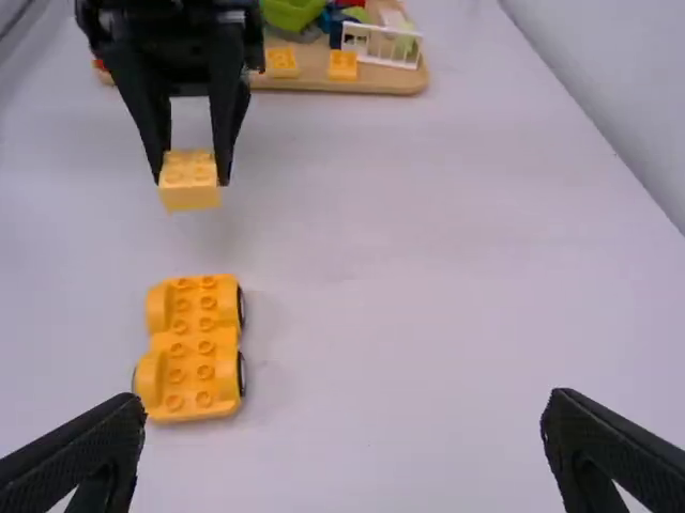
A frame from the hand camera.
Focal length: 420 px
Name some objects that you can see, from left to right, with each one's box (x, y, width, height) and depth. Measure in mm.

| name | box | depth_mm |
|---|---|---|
| yellow toy car base | [134, 275, 111, 147] | 247 |
| wooden tray | [250, 0, 179, 95] | 515 |
| blue toy block | [317, 7, 15, 27] | 546 |
| blue toy block | [329, 11, 31, 38] | 515 |
| white toy fence | [341, 21, 82, 50] | 509 |

